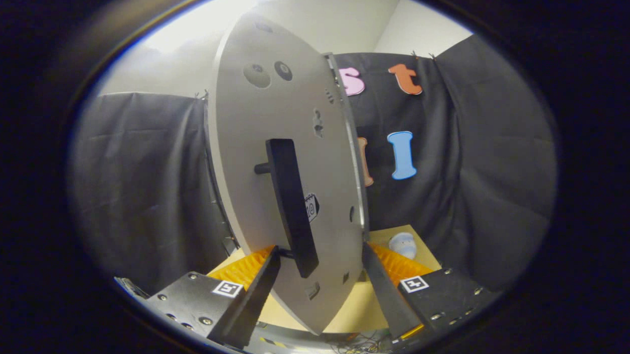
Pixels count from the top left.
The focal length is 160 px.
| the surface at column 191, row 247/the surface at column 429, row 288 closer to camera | the surface at column 429, row 288 |
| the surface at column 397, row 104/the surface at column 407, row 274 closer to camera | the surface at column 407, row 274 |
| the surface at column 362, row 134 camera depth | 37 inches |
